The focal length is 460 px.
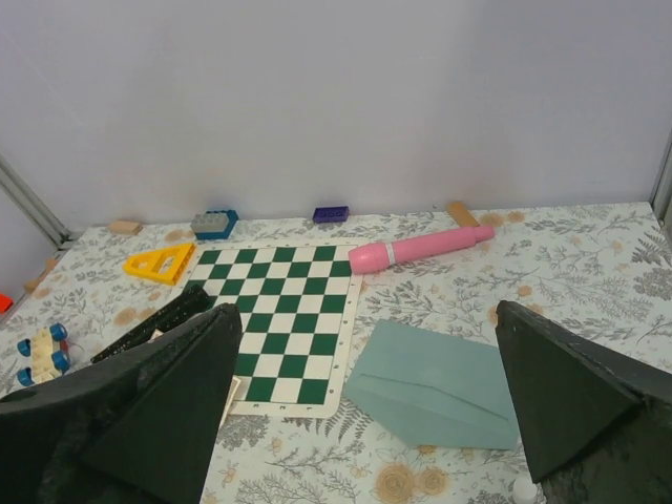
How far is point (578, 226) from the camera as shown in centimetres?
69.7

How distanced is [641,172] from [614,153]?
0.196 feet

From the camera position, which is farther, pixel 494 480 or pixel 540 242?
pixel 540 242

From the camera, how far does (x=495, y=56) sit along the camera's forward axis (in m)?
0.60

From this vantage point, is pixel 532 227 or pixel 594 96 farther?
pixel 532 227

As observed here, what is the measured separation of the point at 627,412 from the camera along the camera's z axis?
7.0cm

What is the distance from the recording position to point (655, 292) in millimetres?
579

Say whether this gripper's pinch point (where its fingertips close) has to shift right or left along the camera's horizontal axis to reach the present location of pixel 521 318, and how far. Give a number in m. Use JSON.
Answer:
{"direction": "right", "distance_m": 0.042}

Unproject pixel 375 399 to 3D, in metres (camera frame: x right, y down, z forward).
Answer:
(0.050, 0.186, 0.567)

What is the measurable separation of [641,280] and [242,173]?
66.7 cm

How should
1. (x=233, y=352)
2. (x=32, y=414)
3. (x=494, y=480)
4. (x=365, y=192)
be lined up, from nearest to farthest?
(x=32, y=414) < (x=233, y=352) < (x=494, y=480) < (x=365, y=192)

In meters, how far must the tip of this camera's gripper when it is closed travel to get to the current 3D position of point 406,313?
0.52

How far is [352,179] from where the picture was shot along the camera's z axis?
79.9 cm

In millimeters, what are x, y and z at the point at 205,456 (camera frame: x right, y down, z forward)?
(-34, 54, 122)

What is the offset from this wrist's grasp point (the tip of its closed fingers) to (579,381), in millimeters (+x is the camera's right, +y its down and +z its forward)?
(39, 6, -61)

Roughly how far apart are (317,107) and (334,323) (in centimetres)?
33.5

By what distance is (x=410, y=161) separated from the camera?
749mm

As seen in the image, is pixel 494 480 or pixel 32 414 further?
pixel 494 480

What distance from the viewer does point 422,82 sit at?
2.136 ft

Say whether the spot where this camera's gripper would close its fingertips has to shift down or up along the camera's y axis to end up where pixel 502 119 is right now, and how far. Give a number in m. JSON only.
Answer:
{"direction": "up", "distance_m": 0.219}

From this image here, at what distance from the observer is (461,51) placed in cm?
61.0

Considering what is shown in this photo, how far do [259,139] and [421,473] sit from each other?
56.7 centimetres

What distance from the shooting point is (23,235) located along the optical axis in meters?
0.98

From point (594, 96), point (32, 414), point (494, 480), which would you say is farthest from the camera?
point (594, 96)

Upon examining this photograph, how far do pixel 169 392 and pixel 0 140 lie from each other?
1.02 meters

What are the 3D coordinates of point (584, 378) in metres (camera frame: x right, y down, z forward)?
(0.049, 0.025, 0.085)

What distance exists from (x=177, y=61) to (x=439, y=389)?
1.996ft
